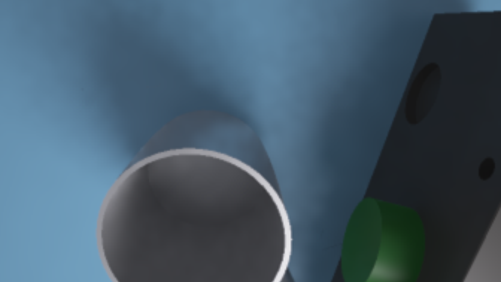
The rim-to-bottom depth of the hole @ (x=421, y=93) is 0.005 meters.
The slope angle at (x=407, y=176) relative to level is 90 degrees.
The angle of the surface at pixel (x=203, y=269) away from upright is 1 degree.
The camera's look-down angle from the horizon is 74 degrees.
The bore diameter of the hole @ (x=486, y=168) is 0.008 meters.
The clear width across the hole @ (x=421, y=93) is 0.030 meters.
